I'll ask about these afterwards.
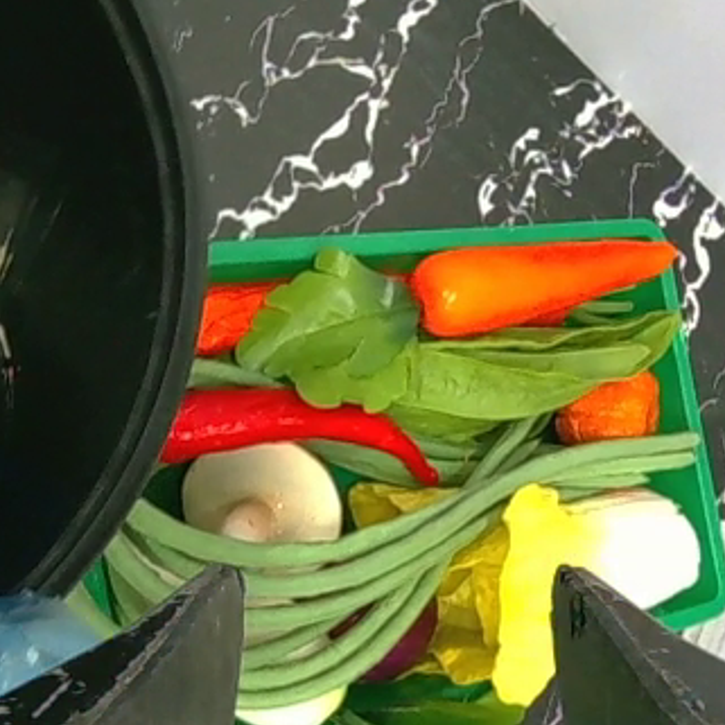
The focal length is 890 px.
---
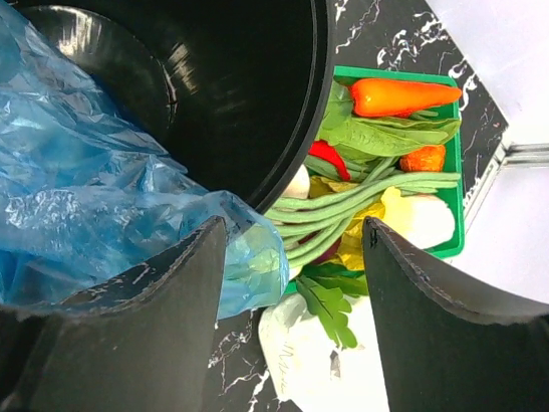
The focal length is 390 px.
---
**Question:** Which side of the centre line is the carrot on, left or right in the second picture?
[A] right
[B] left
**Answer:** [A]

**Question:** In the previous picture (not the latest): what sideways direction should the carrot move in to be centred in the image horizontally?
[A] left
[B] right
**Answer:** [A]

